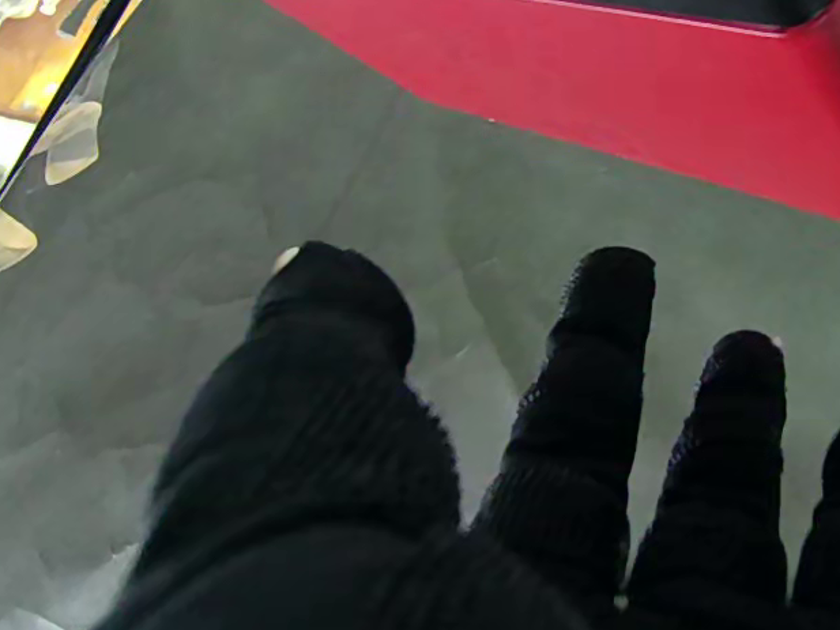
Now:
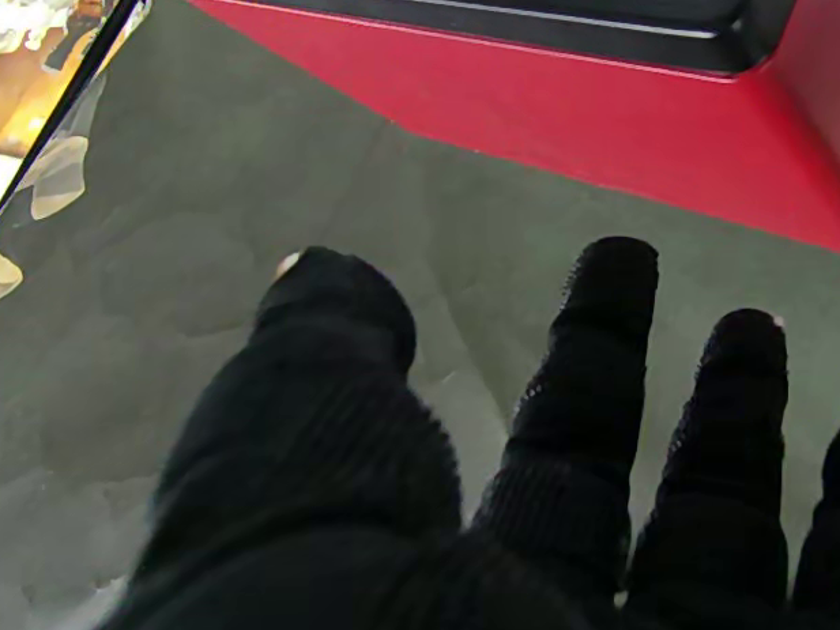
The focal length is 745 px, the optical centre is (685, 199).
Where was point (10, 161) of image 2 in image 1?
[24, 126]
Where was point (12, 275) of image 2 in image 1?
[27, 240]
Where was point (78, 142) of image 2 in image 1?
[91, 107]
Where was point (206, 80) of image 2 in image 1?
[219, 46]
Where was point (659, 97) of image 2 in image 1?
[697, 60]
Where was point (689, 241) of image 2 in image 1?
[709, 222]
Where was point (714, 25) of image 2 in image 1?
out of view
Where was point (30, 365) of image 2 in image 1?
[44, 330]
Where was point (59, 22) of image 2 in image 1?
out of view
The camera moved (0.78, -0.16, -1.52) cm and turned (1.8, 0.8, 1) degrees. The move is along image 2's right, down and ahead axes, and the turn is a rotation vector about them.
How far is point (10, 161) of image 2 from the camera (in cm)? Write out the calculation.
Match in image 1: (24, 126)
Lens distortion: too large to triangulate
Depth ~ 138.1 cm
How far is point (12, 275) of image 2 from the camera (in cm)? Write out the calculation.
Match in image 1: (27, 240)
Lens distortion: too large to triangulate
Depth ~ 82.6 cm
